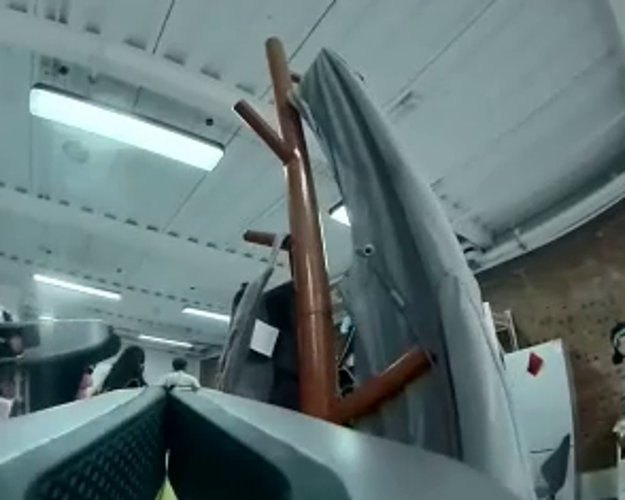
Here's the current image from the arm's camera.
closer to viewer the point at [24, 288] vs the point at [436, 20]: point at [436, 20]
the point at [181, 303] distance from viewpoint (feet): 14.5
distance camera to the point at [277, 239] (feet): 1.1
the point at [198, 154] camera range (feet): 5.8
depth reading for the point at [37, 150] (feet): 6.1
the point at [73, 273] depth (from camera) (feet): 11.8
